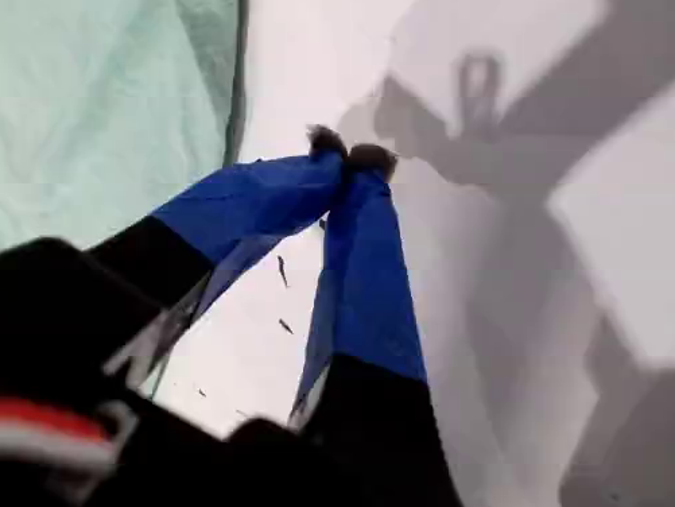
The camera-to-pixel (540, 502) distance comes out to 183 mm.
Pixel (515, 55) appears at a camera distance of 160 mm.
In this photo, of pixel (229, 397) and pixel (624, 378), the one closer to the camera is pixel (624, 378).
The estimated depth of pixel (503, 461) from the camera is 188 mm.
